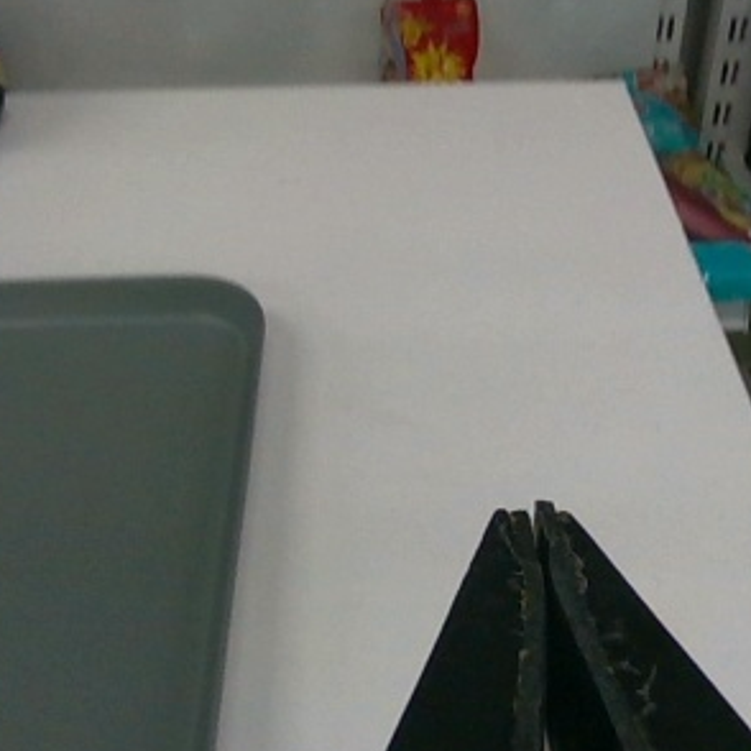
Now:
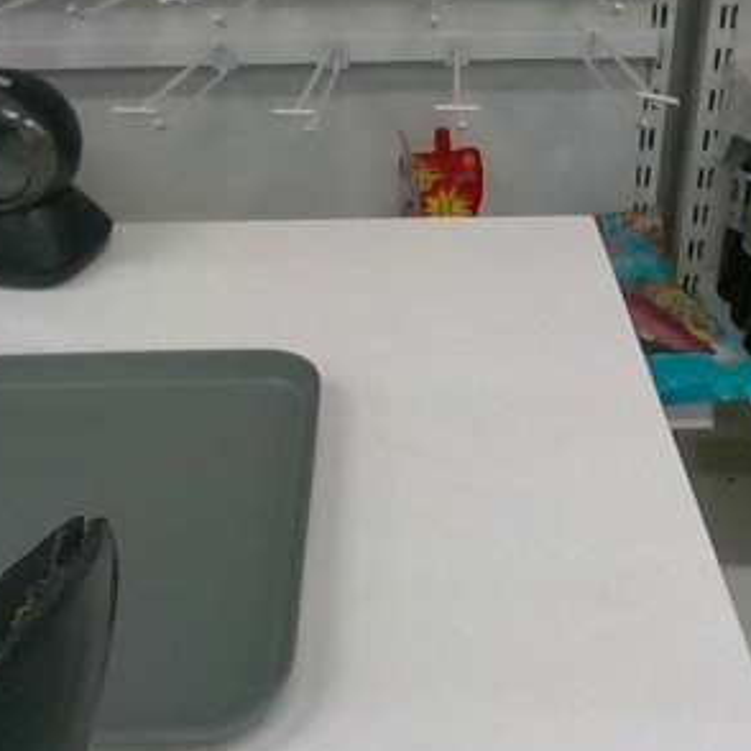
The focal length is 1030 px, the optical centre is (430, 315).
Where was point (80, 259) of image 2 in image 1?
out of view
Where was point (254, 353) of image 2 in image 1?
[175, 282]
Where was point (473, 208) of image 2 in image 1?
[468, 67]
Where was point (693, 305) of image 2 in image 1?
[724, 182]
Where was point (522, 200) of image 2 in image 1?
[523, 56]
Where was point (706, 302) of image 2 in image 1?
[733, 176]
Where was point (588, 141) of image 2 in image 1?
out of view
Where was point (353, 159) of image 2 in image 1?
[325, 8]
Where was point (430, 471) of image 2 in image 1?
[415, 453]
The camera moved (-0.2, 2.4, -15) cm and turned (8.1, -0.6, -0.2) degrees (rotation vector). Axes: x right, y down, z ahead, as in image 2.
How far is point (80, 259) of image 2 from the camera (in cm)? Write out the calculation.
Same point in image 1: out of view, so can't triangulate
Depth by eye ≈ 67.7 cm
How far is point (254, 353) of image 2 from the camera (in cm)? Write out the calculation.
Same point in image 1: (175, 282)
Lens distortion: small
Corrected for the turn = (175, 282) rotated by (-8.1, 0.6, 0.2) degrees = (185, 427)
Shift in y = 427 - 353 = 74 px
Pixels from centre = 427 - 315 = 112 px
Depth = (focal length × move down - pixels from centre × move ahead) / shift = (1030 × 2.4 - 112 × (-15)) / 74 = (2472 - (-1680)) / 74 = 4152 / 74 = 56.1 cm
